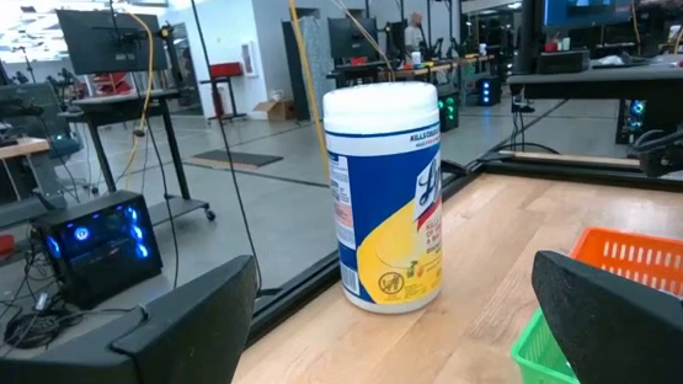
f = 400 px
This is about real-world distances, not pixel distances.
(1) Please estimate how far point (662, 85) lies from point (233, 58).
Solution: Estimated: 520.5 centimetres.
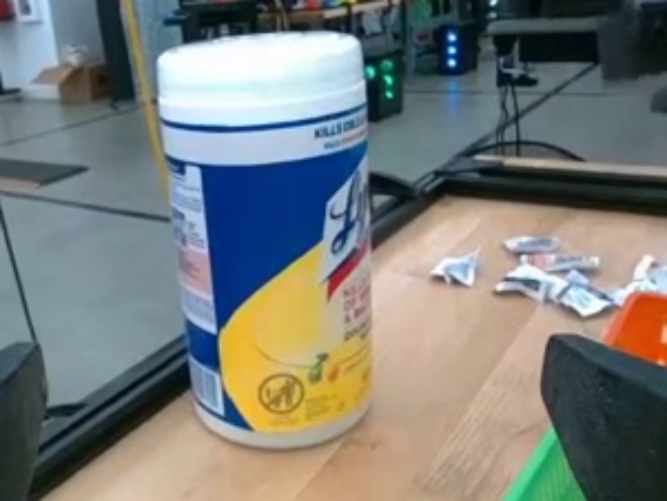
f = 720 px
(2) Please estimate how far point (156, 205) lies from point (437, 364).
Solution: Estimated: 266.7 centimetres.
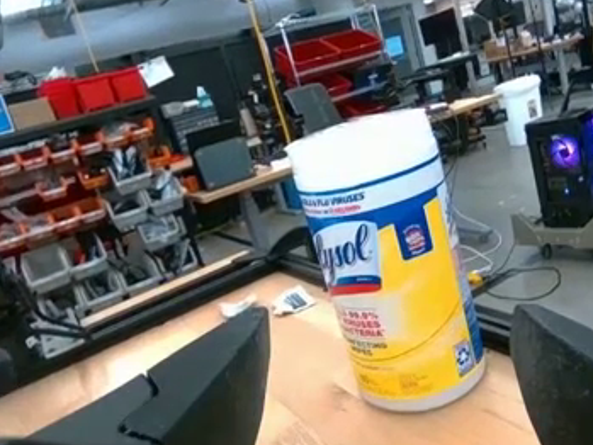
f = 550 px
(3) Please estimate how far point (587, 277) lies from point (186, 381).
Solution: Estimated: 245.1 centimetres.
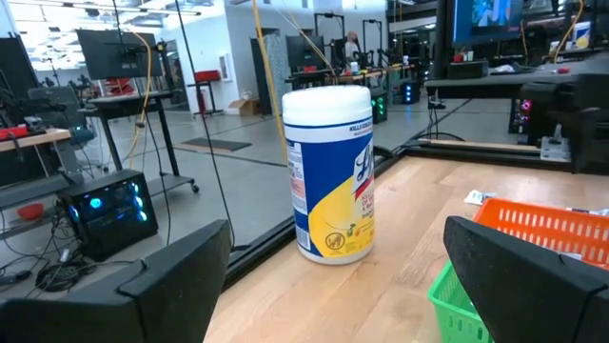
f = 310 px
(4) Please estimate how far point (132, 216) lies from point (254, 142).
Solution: Estimated: 212.1 centimetres.
